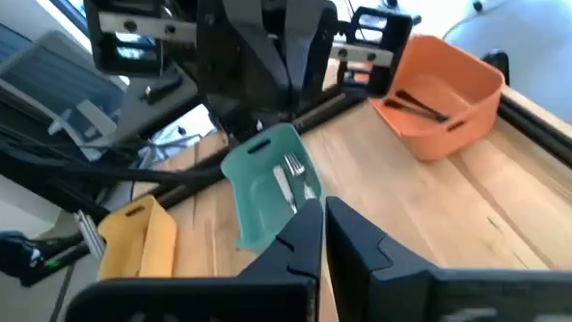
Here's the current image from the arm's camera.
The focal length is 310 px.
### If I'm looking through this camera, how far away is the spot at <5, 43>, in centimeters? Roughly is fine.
approximately 243 cm

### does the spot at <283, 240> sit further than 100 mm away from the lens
no

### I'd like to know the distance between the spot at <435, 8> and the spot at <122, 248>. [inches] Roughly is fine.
approximately 95 in

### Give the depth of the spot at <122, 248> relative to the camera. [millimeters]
approximately 619 mm

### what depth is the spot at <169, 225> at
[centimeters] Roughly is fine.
approximately 59 cm

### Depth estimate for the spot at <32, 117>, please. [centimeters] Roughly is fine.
approximately 239 cm

